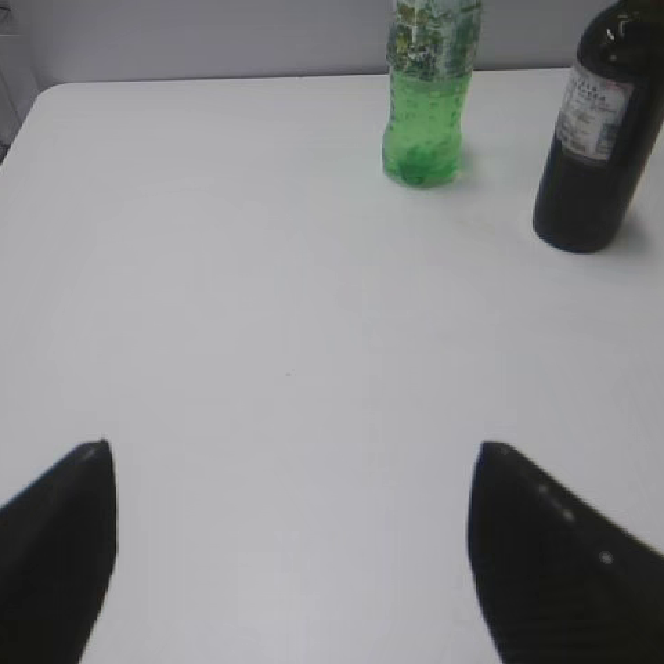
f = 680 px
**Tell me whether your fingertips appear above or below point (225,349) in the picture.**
below

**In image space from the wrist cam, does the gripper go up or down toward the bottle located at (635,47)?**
up

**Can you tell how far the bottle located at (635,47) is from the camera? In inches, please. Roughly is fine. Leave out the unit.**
15

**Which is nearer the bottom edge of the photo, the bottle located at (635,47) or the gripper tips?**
the gripper tips

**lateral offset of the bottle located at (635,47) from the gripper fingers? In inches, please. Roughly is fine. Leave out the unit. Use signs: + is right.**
8

